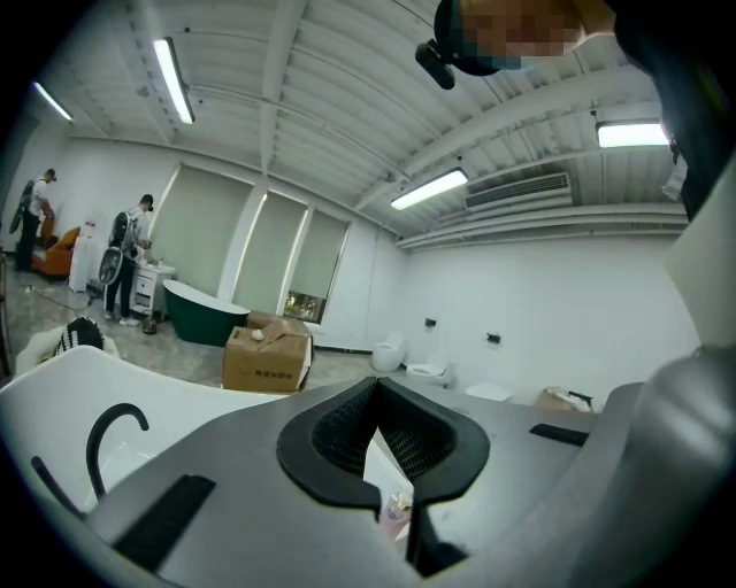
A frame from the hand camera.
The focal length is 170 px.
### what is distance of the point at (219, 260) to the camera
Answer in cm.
about 220 centimeters

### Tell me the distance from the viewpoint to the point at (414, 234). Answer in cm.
about 353 centimeters

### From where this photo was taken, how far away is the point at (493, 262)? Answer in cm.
about 222 centimeters

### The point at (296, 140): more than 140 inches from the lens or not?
no

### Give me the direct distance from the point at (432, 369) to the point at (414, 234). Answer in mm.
about 2653 millimeters

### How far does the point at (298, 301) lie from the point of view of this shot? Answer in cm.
about 292 centimeters

